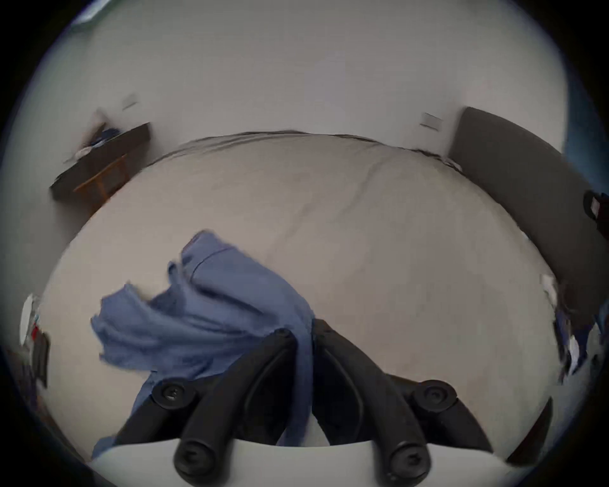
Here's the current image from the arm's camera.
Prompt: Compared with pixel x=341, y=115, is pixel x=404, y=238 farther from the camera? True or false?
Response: False

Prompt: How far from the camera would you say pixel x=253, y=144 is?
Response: 79 centimeters

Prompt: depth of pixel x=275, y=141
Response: 83 centimeters

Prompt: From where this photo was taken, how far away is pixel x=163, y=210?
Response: 38 centimeters

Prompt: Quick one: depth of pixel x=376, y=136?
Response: 101 centimeters

